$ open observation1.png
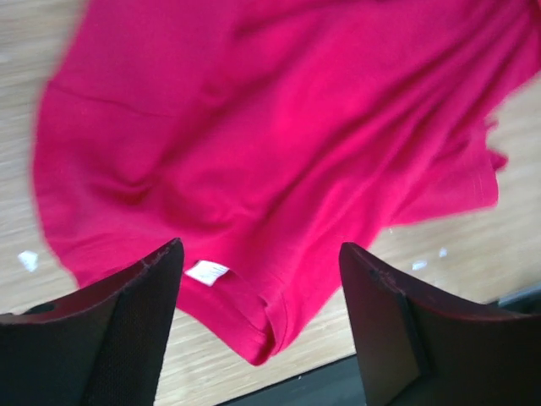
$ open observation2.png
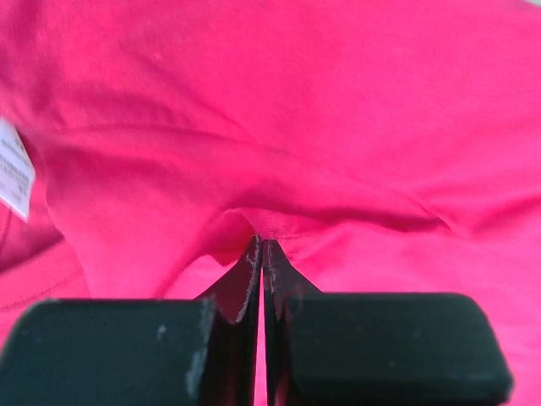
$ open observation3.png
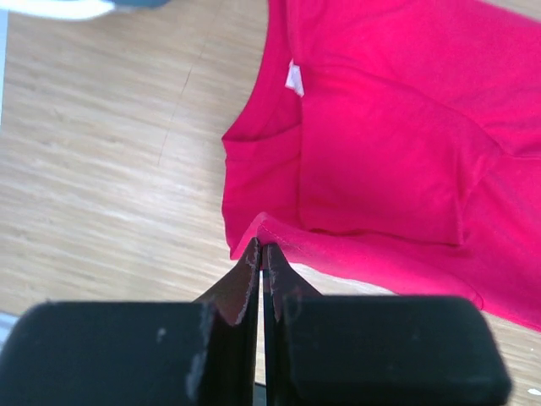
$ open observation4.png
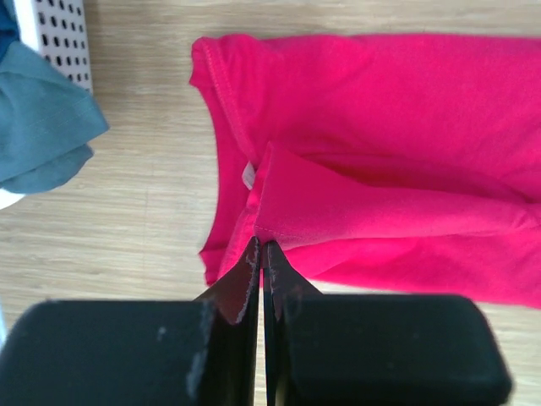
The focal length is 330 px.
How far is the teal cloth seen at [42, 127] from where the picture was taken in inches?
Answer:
7.3 inches.
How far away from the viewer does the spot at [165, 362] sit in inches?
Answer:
1.2 inches.
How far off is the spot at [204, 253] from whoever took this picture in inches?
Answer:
11.7 inches.
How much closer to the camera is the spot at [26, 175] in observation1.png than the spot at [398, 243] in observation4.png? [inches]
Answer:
2.2 inches.
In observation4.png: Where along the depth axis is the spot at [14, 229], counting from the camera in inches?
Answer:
12.8 inches.
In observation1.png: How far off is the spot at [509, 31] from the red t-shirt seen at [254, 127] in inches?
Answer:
8.3 inches.
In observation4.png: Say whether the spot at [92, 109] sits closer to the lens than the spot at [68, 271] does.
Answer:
Yes.
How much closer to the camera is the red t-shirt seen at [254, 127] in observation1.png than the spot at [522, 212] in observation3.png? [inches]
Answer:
4.2 inches.
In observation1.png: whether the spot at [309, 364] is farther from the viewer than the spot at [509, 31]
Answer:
Yes.
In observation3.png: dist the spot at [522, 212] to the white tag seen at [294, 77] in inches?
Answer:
10.7 inches.
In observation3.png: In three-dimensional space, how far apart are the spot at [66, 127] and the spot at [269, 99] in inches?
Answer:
8.4 inches.
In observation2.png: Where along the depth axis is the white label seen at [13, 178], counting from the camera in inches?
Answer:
5.1 inches.
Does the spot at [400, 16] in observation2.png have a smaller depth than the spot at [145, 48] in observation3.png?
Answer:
Yes.
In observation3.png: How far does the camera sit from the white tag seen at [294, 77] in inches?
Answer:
12.3 inches.
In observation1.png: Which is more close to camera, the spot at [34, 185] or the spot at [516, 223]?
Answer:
The spot at [34, 185].
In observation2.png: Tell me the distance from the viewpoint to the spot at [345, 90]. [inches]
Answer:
6.0 inches.
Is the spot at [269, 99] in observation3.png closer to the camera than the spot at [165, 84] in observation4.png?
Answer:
No.
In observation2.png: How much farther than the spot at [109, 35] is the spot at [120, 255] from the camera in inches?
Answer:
1.5 inches.
